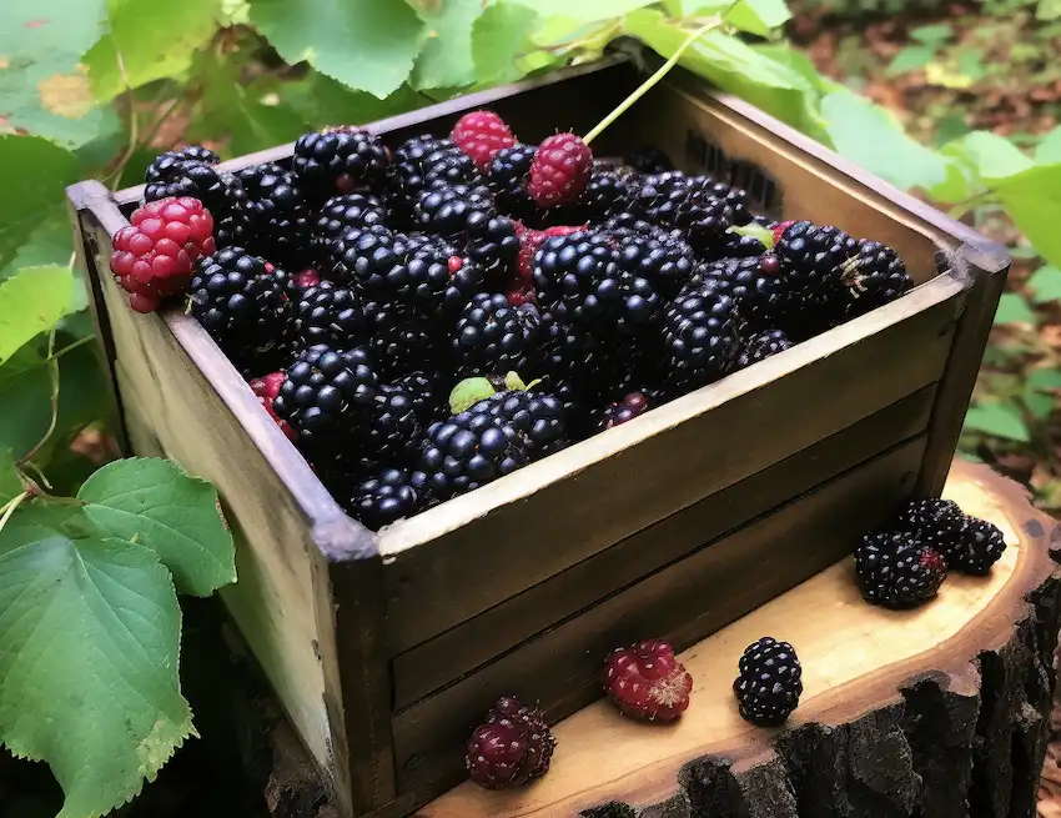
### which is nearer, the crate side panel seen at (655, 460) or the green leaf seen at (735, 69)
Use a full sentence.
From the camera's viewpoint, the closer of the crate side panel seen at (655, 460) and the green leaf seen at (735, 69) is the crate side panel.

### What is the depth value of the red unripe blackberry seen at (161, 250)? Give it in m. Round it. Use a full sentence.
The z-distance from the camera to the red unripe blackberry seen at (161, 250) is 0.39 metres.

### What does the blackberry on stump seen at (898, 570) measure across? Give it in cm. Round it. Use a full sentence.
From the image, the width of the blackberry on stump seen at (898, 570) is estimated at 2 centimetres.

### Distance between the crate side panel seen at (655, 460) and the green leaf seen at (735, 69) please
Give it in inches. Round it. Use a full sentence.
distance from the crate side panel seen at (655, 460) to the green leaf seen at (735, 69) is roughly 7 inches

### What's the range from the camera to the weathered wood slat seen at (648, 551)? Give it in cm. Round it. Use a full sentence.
Along the camera's viewing axis, the weathered wood slat seen at (648, 551) is 39 centimetres out.

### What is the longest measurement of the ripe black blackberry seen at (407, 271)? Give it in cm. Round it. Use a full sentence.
The true length of the ripe black blackberry seen at (407, 271), not its pixel size, is 4 centimetres.

